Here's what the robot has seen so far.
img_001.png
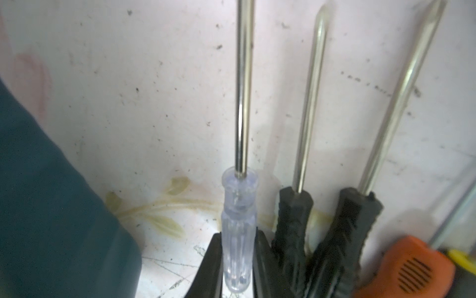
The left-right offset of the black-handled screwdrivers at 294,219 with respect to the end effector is 2.8 cm to the right.
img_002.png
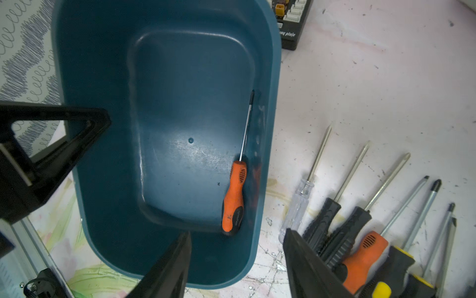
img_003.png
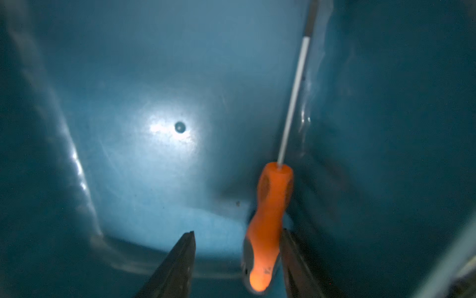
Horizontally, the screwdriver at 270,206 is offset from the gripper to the right.
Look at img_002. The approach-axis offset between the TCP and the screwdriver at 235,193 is 8.5 cm.
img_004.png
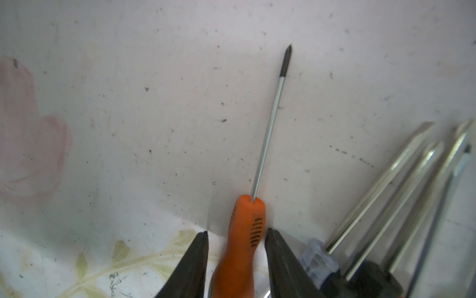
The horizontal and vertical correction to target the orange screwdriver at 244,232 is 0.4 cm to the right and 1.2 cm up.
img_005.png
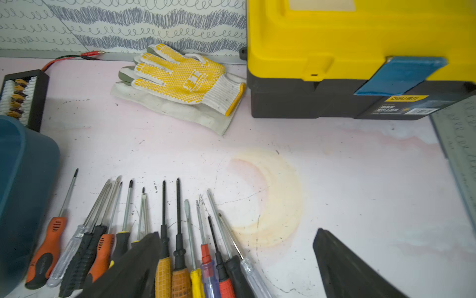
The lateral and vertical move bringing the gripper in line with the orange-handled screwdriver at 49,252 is 26.8 cm to the left and 14.5 cm down.
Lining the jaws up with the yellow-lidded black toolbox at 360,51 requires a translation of 13.1 cm to the right and 9.3 cm up.
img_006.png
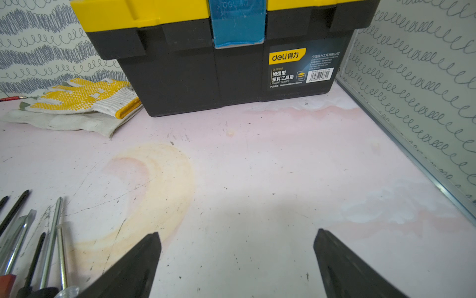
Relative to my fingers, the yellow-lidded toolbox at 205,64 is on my left.
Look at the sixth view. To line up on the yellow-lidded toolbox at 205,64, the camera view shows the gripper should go up.
